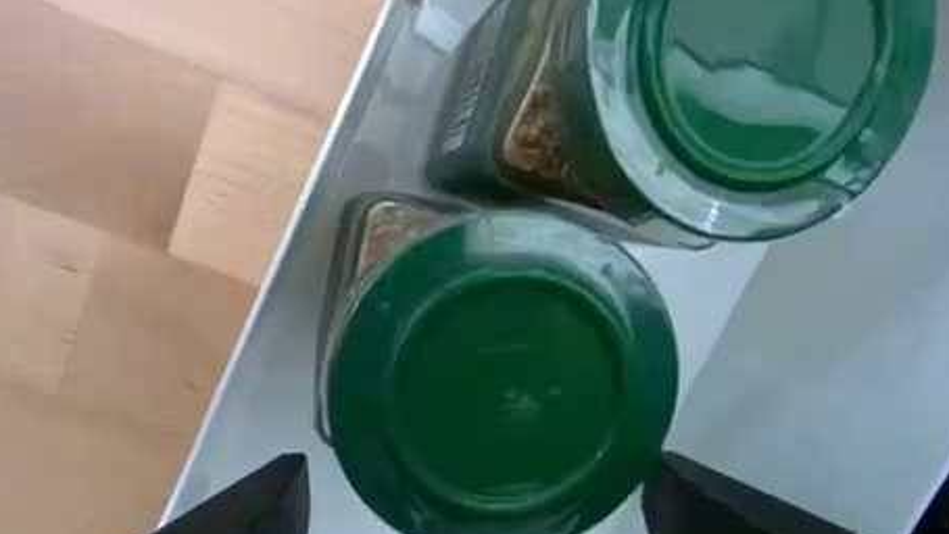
Q: Sorting detections by x ascending, would the green-lidded jar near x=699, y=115 come before or after an object sitting exactly at the image centre? Return JSON.
A: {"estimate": "after"}
Q: So that the arms' paths don't cross, which object should the left-hand arm in the image handle, the green lid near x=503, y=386 or the green-lidded jar? Return JSON.
A: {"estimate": "the green lid"}
Q: To drag a selection box from the center of the green lid to the center of the green-lidded jar in top-origin pixel coordinates, would the y displacement be positive or negative? Return JSON.
A: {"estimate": "negative"}
